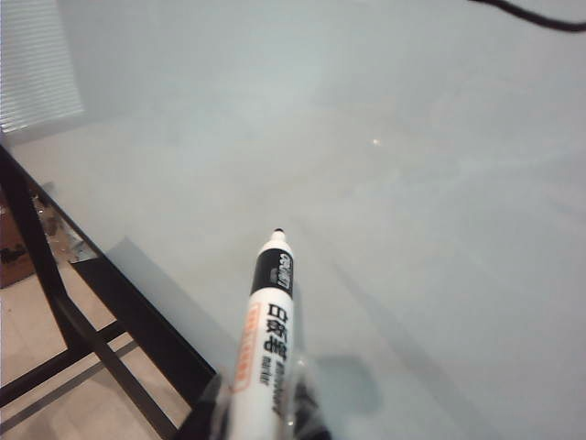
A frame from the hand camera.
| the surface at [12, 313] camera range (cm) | 134 |
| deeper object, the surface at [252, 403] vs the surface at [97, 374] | surface at [97, 374] |
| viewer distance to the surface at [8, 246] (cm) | 136 |
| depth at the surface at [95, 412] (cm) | 113 |
